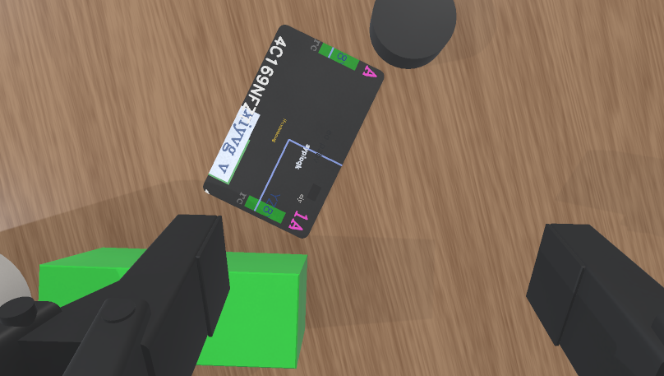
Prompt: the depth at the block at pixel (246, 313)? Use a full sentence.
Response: From the viewpoint of this photo, the block at pixel (246, 313) is 15.2 centimetres away.

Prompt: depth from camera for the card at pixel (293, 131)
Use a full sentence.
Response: The distance between the lens and the card at pixel (293, 131) is 19.3 centimetres.

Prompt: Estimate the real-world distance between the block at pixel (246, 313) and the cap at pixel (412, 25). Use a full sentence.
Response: Measured in 3D, the distance from the block at pixel (246, 313) to the cap at pixel (412, 25) is 13.4 centimetres.

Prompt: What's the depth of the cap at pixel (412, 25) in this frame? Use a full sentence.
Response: The camera sees the cap at pixel (412, 25) at a depth of 17.7 centimetres.

